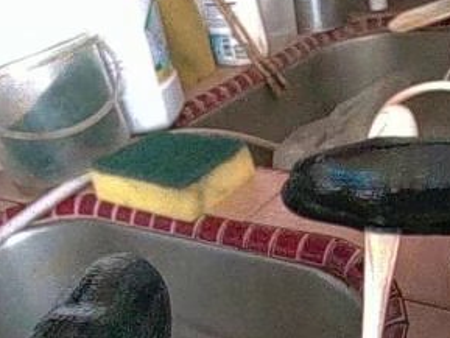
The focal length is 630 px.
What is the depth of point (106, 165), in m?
0.433
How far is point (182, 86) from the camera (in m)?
0.650
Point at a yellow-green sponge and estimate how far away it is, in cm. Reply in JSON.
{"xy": [170, 173], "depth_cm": 40.9}
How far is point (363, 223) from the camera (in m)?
0.214
